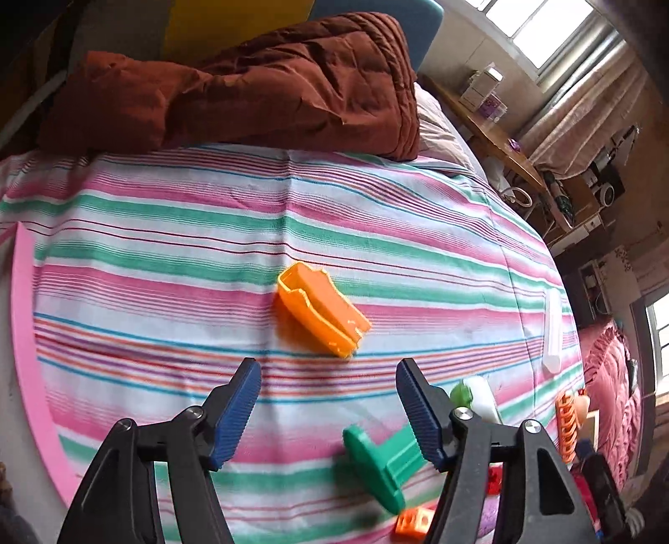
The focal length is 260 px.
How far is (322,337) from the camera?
162 mm

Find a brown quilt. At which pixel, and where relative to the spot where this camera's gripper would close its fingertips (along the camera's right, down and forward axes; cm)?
[259,84], offset (-6.2, -22.3, 4.1)

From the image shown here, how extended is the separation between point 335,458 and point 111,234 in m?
0.223

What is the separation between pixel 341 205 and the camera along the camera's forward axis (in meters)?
0.222

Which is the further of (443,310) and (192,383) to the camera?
(443,310)

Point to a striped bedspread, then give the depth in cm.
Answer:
(167, 234), 15.6 cm

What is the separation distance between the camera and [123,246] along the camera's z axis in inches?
5.42

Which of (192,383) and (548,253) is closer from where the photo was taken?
(192,383)

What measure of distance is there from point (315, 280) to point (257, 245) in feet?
0.176

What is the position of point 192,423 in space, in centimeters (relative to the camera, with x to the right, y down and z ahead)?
(-4.4, 4.2, 6.6)

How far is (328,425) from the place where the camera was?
0.150m

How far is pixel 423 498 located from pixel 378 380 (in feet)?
0.372

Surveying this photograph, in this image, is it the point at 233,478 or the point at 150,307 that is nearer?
the point at 233,478

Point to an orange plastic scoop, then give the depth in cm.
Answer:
[322,312], 15.9 cm

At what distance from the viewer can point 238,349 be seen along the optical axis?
0.148 meters

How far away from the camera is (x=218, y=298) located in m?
0.156

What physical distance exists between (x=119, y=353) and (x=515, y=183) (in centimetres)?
119.5

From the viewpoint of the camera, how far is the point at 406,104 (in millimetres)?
266

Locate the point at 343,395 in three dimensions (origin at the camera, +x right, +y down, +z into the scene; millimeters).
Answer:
(9, 69, 163)

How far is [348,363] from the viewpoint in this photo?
174 millimetres
